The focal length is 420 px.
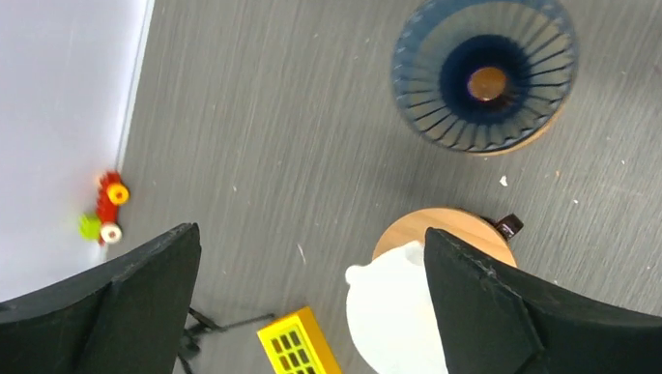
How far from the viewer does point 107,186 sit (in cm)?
61.5

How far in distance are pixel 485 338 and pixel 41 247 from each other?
26.56 inches

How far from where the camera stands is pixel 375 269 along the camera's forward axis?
27.9 cm

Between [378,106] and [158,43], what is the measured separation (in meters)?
0.343

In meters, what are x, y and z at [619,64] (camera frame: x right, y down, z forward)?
(0.248, -0.106, 0.363)

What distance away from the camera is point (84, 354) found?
75 mm

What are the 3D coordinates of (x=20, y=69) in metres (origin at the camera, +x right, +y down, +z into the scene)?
(-0.376, -0.143, 0.487)

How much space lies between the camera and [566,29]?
0.696 feet

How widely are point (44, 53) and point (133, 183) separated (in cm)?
20.6

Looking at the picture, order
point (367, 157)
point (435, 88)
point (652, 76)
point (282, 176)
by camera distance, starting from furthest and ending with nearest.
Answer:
point (282, 176) > point (367, 157) > point (652, 76) > point (435, 88)

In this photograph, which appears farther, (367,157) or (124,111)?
(124,111)

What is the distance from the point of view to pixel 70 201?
603 millimetres

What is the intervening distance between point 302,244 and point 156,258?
0.401m

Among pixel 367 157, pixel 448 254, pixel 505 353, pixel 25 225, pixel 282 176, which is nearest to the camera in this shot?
pixel 505 353

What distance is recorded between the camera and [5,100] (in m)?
0.484

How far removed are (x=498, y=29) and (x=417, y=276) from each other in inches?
6.46

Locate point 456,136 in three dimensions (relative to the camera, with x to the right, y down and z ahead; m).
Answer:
(0.075, -0.030, 0.253)

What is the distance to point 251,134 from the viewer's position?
0.525 m

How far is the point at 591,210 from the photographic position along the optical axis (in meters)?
0.379

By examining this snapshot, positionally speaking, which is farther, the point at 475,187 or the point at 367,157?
the point at 367,157

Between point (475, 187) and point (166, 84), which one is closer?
point (475, 187)

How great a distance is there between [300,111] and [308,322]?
24.9 cm

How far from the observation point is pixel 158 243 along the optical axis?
0.121 m
